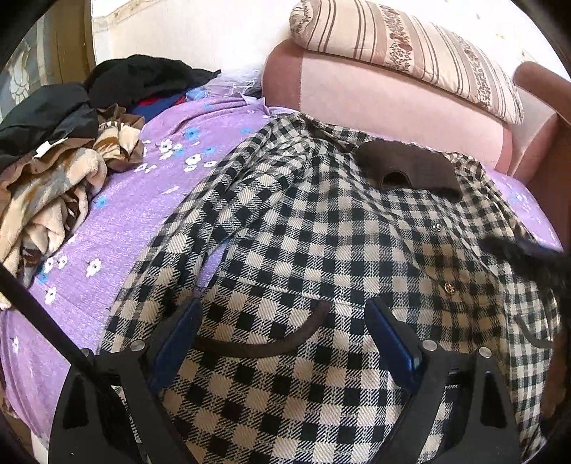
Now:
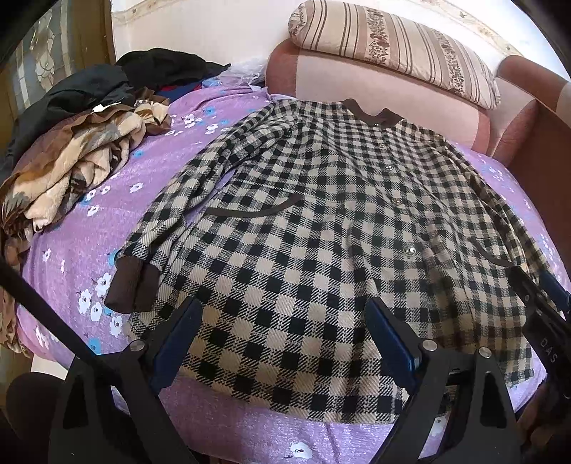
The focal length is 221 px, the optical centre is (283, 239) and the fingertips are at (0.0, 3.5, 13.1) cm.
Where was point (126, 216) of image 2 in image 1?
[84, 323]
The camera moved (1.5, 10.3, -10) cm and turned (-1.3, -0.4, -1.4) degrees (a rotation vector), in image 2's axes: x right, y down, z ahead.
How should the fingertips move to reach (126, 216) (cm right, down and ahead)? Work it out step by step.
Match in image 1: (84, 323)
Lens distortion: too large to triangulate
Depth ≈ 23.9 cm
Right of the camera ≈ -21.0 cm
Down from the camera ≈ -3.0 cm
Offset = (right, down, depth) − fingertips = (-21.0, -3.0, 23.9) − (0.0, 3.5, 13.1) = (-21.0, -6.5, 10.8) cm
Would the fingertips close on that exact spot? no
